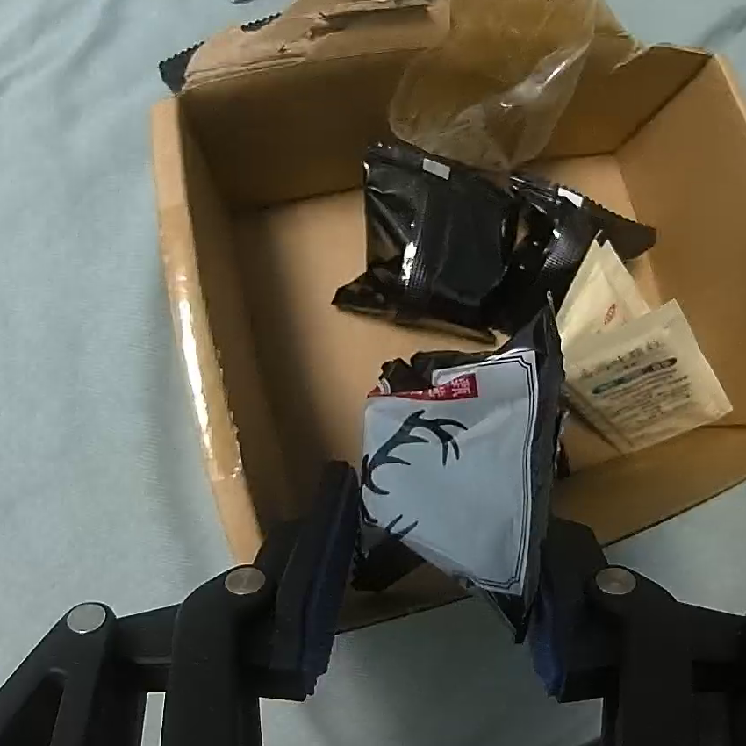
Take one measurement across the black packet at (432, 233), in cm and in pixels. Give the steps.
True size ≈ 5.4 cm
Edge pixels: (412, 324), (449, 160)
Size in pixels = √((449 - 412)² + (324 - 160)²) = 168 px
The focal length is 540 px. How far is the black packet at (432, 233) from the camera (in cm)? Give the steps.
Depth = focal length × true size / size in pixels = 540 × 5.4 / 168 = 17.4 cm
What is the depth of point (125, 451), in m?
0.166
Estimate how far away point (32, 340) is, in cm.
16.7
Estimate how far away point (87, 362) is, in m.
0.169
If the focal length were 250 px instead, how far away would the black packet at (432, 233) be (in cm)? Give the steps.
Depth = focal length × true size / size in pixels = 250 × 5.4 / 168 = 8.0 cm
